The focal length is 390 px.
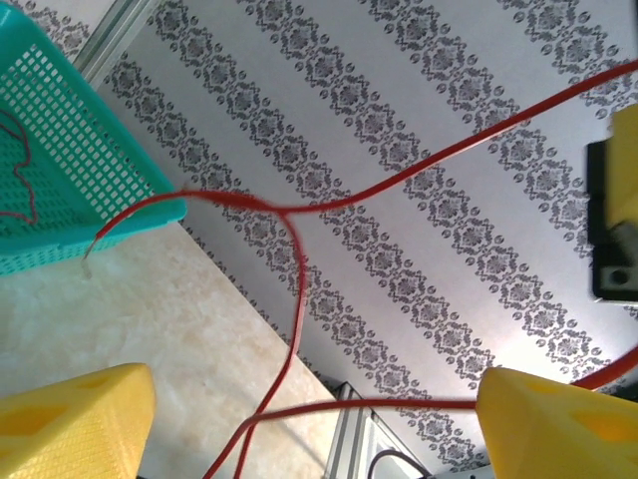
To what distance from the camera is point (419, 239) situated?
645 millimetres

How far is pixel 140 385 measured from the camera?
0.089 metres

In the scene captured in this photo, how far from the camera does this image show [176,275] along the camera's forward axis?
55.9 cm

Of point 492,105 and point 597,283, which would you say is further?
point 492,105

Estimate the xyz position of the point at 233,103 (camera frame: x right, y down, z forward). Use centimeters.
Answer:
(-13.3, -23.6, 66.3)

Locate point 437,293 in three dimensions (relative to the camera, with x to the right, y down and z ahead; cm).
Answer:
(21.0, 8.6, 65.9)

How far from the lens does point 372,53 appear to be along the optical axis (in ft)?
1.961

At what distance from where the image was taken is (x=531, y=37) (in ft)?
1.792

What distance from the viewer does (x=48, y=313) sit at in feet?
1.226

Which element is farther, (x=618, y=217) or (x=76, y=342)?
(x=76, y=342)

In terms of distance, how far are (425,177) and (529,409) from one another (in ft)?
1.907

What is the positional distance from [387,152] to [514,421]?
1.907ft

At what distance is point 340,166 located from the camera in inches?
25.47

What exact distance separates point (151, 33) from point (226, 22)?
0.141 metres

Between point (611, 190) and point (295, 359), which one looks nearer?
point (611, 190)

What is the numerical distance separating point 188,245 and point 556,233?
576 mm

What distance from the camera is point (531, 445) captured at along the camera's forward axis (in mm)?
73
